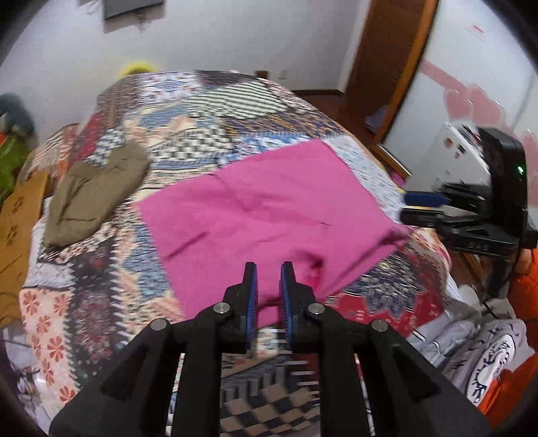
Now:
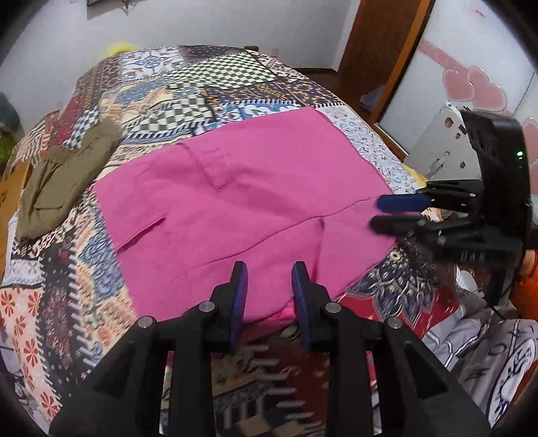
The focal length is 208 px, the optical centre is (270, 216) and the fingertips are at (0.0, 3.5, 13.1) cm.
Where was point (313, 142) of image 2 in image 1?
[319, 174]
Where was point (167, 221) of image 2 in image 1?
[208, 239]
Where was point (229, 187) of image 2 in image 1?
[256, 208]
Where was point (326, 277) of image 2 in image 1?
[328, 280]
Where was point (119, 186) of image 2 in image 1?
[162, 208]
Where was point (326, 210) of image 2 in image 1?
[331, 227]
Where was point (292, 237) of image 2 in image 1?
[305, 249]
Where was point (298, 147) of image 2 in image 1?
[307, 179]
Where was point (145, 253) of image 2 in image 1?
[191, 262]
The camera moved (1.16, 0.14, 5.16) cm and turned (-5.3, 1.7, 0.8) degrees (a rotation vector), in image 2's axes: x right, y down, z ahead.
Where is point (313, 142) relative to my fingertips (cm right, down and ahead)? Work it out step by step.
Match in image 1: (319, 174)
Lens distortion: too large to triangulate
Depth by eye ≈ 26.5 cm
Right of the camera ≈ 5.9 cm
Down from the camera ≈ -10.1 cm
Offset = (right, down, depth) − fingertips = (5.9, -10.1, 26.5) − (0.0, 3.5, 13.1) = (5.9, -13.6, 13.4) cm
Between the fingers? no
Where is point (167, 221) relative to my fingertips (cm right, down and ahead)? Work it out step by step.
Match in image 1: (208, 239)
Lens distortion: too large to triangulate
Depth by eye ≈ 13.7 cm
Right of the camera ≈ -7.4 cm
Down from the camera ≈ 0.4 cm
Offset = (right, down, depth) − fingertips = (-7.4, 0.4, 13.7) − (0.0, 3.5, 13.1) = (-7.4, -3.1, 0.6) cm
Between the fingers? no
